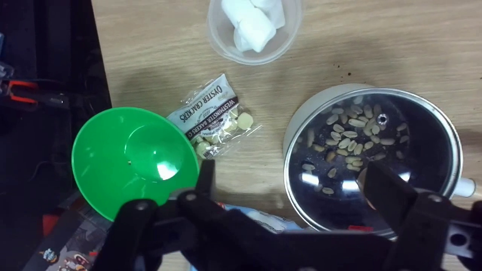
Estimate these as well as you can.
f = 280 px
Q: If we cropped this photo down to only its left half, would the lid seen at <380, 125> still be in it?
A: No
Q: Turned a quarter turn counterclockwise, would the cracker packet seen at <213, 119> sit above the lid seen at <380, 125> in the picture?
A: No
